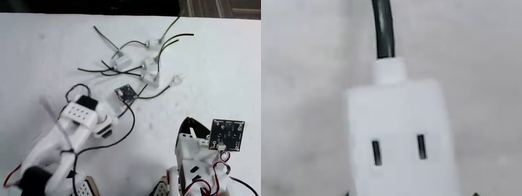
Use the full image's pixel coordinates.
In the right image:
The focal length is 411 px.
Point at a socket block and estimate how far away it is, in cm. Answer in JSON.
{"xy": [401, 152], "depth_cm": 10.7}
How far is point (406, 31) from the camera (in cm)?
13.8
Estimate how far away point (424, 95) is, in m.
0.109
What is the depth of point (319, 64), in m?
0.144
